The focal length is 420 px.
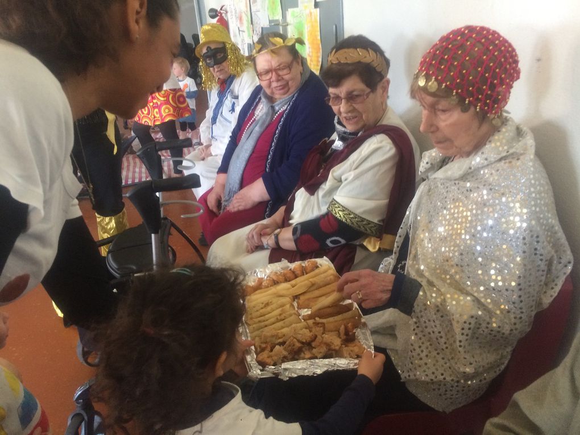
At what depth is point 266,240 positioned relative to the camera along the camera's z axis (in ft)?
5.31

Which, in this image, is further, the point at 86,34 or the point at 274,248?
the point at 274,248

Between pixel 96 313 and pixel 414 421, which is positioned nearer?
pixel 414 421

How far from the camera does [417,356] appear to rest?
3.49ft

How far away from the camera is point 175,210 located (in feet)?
10.5

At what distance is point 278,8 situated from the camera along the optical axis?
8.48 ft

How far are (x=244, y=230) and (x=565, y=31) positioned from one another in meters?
1.25

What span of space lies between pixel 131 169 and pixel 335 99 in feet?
10.1

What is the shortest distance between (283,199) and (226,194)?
389mm

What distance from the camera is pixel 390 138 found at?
1.33m

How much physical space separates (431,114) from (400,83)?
2.48 feet

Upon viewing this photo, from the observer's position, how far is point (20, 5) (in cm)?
59

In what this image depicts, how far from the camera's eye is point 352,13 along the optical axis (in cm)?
189

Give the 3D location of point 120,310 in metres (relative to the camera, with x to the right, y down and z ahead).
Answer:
(-0.34, 0.19, 0.85)

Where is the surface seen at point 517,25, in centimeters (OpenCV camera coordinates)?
(57, -48, 106)

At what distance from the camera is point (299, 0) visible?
2.27m

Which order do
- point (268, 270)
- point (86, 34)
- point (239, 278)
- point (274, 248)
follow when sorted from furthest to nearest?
1. point (274, 248)
2. point (268, 270)
3. point (239, 278)
4. point (86, 34)

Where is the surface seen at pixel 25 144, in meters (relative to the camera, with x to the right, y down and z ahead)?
(-0.33, -0.09, 0.52)

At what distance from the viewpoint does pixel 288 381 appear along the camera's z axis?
106 cm

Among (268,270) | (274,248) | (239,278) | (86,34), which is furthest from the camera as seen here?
(274,248)

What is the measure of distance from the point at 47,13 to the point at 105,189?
4.85 ft

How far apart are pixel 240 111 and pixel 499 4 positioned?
1413mm

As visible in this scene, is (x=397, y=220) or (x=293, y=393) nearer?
(x=293, y=393)
